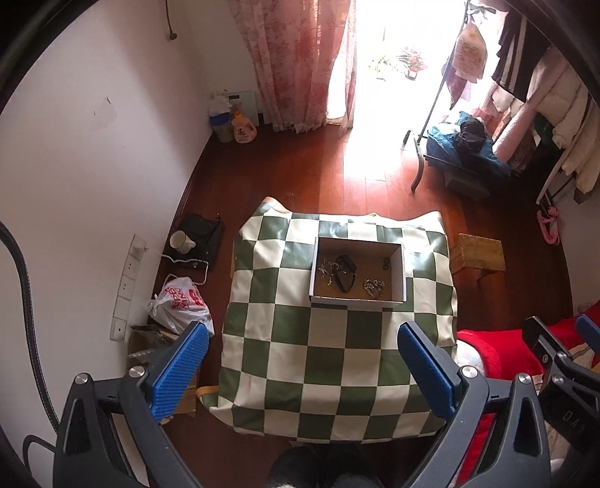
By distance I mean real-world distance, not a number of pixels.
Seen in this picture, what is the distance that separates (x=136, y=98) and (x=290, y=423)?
120.8 centimetres

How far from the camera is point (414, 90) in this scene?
1.621 metres

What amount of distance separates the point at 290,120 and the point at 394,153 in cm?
68.8

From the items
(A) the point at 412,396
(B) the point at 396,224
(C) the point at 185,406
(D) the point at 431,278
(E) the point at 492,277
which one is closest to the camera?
(A) the point at 412,396

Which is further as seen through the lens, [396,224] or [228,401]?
[396,224]

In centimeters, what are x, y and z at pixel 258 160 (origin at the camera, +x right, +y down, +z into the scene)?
(-25.8, -56.8, 127.0)

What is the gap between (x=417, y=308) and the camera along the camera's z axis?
0.451 meters

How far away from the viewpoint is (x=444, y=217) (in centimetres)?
108.7

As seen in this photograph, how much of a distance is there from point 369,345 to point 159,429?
0.448 meters

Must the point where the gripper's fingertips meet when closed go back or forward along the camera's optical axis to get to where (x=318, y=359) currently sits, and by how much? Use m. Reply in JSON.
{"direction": "forward", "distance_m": 0.296}

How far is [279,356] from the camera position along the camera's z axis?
0.432 metres

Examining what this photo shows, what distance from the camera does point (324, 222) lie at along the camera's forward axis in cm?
59.2

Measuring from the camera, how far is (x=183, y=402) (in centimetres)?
68.1

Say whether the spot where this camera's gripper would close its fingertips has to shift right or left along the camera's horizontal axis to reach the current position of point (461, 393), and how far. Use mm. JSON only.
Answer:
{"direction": "right", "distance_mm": 59}

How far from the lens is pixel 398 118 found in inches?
55.71

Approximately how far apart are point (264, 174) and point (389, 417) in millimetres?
1232

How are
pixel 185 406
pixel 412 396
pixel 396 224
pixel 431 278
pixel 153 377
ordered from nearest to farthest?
pixel 153 377
pixel 412 396
pixel 431 278
pixel 396 224
pixel 185 406

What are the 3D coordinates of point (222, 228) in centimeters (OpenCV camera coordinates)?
(-39.5, -13.8, 110.0)

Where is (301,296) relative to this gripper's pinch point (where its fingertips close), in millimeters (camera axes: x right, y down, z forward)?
(0, 50, 345)

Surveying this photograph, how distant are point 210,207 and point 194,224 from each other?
0.135m

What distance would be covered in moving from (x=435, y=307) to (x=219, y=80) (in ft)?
5.214

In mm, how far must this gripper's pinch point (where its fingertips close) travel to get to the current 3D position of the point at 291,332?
341

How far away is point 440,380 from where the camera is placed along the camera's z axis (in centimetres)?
6.7

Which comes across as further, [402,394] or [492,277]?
[492,277]

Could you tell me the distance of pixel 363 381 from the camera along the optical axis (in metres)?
0.404

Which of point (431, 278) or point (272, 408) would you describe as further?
point (431, 278)

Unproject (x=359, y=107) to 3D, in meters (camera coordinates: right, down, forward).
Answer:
(0.445, -1.129, 1.459)
